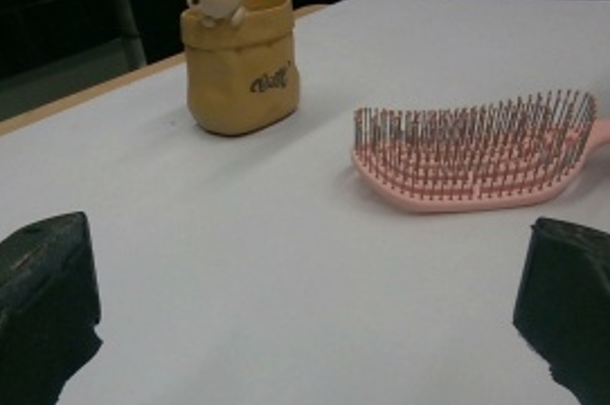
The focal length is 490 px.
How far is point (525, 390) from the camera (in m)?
0.16
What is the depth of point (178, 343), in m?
0.20
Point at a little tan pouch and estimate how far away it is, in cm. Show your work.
Location: (239, 61)
Edges: (187, 65), (293, 57)
Size in pixels = √((293 - 187)² + (65 - 57)²) = 106 px
Physical size ≈ 7.3 cm
Distance from the camera = focal length × physical size / size in pixels = 490 × 7.3 / 106 = 33.7 cm
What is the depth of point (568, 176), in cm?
24.2
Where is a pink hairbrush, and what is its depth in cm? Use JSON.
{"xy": [482, 151], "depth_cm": 25.4}
